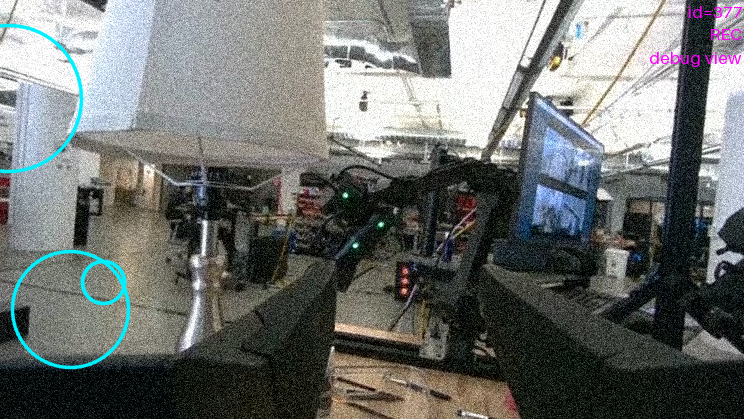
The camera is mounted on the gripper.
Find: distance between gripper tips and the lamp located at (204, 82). about 31.9 cm
